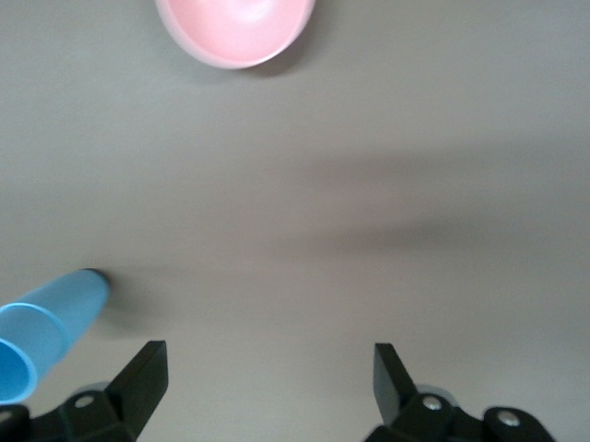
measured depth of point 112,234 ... 438 mm.
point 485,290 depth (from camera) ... 448 mm.
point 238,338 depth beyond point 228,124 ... 87 mm.
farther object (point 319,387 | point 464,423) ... Point 319,387.
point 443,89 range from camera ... 376 mm.
